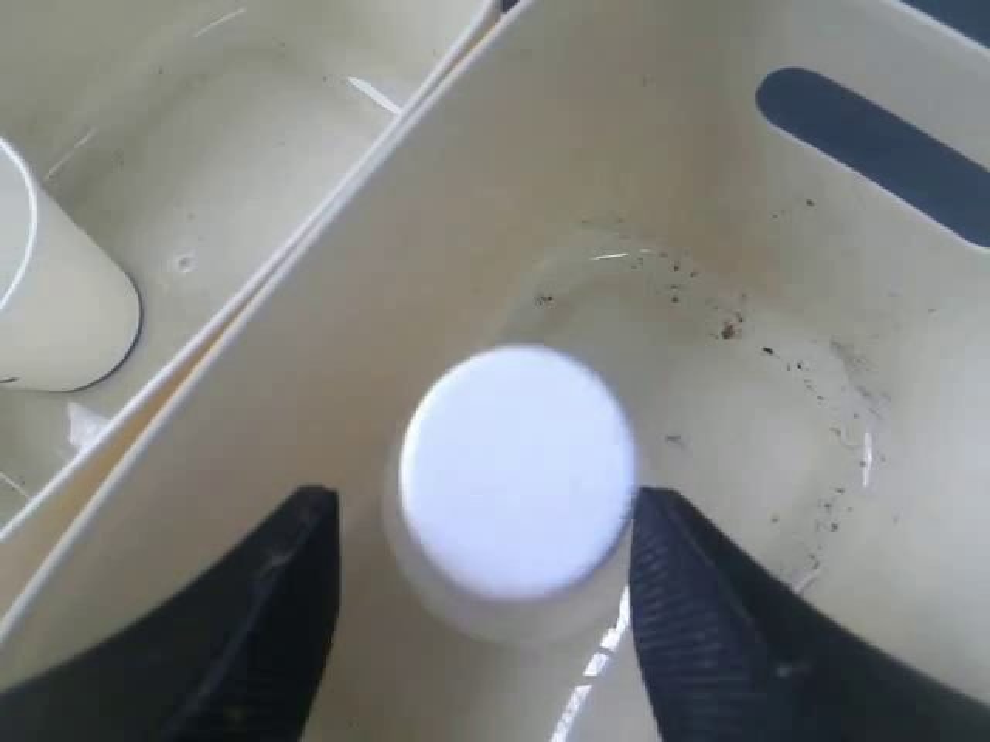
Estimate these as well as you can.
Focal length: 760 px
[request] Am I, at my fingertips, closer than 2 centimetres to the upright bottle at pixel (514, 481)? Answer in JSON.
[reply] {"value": true}
